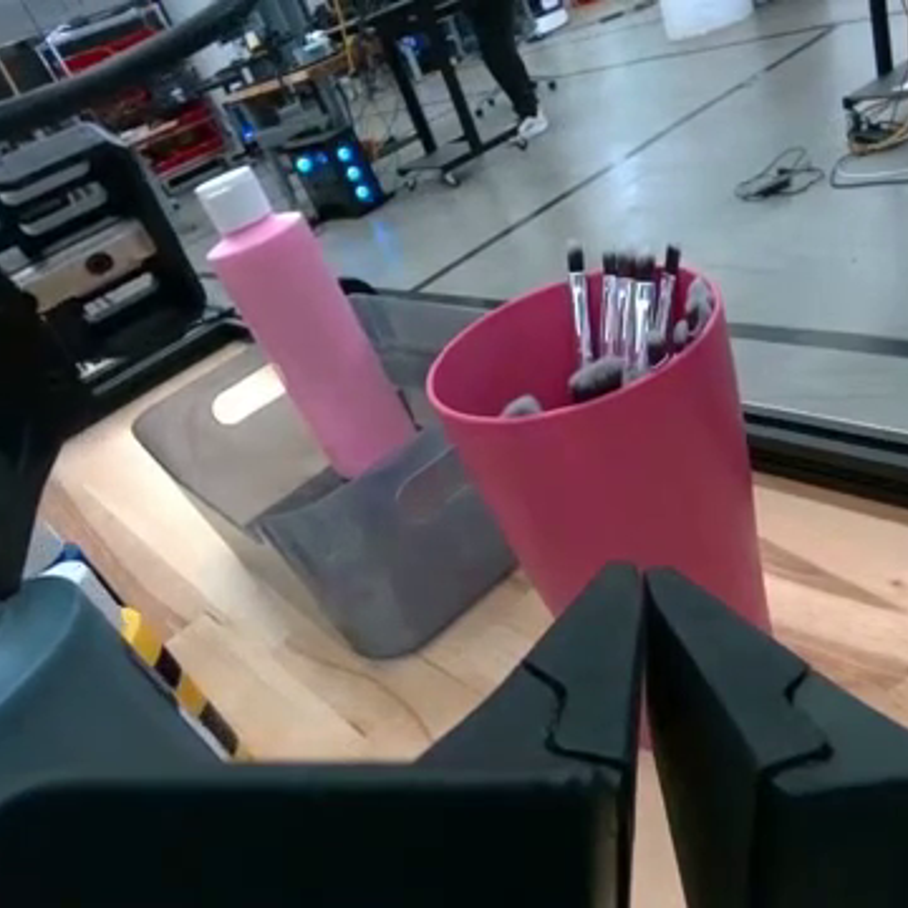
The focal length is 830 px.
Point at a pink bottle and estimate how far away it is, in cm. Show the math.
Position in the image: (266, 256)
Edge pixels: (257, 343), (342, 293)
Span in the image = √((342 − 257)² + (343 − 293)²) = 99 px
Physical span ≈ 4.9 cm
Depth = focal length × physical span ÷ span in the image = 830 × 4.9 ÷ 99 = 41.1 cm
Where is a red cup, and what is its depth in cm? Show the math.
Position in the image: (611, 475)
Edge pixels: (474, 478), (744, 445)
Span in the image = √((744 − 474)² + (478 − 445)²) = 272 px
Physical span ≈ 6.7 cm
Depth = focal length × physical span ÷ span in the image = 830 × 6.7 ÷ 272 = 20.4 cm
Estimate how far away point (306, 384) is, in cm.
41.7
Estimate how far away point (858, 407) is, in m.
1.81
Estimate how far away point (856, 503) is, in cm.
31.7
